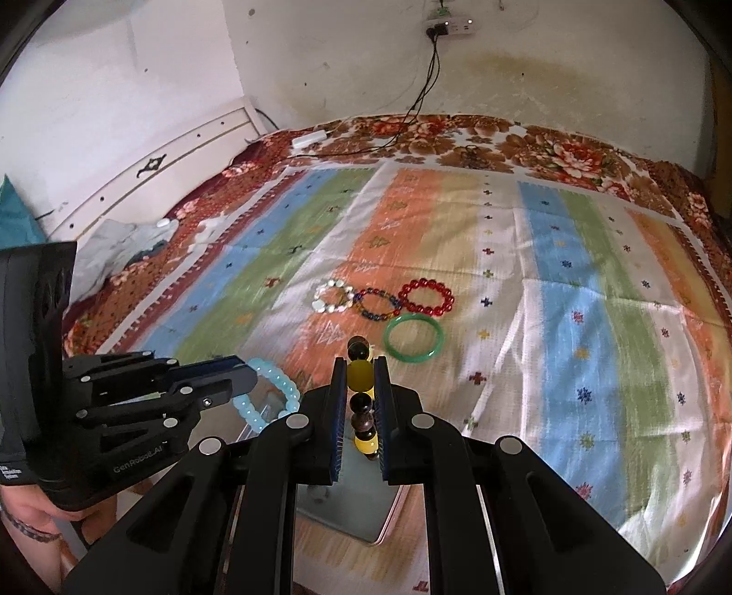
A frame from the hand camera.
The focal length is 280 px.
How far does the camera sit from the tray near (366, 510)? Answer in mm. 202 mm
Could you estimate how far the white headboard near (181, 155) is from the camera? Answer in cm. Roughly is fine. 84 cm
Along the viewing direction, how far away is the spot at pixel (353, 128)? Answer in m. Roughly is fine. 0.98 m
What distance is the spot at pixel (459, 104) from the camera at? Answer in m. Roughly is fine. 0.82 m
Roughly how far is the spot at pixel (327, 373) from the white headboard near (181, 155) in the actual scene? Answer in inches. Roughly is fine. 42 in
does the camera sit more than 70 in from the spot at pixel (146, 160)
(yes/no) No
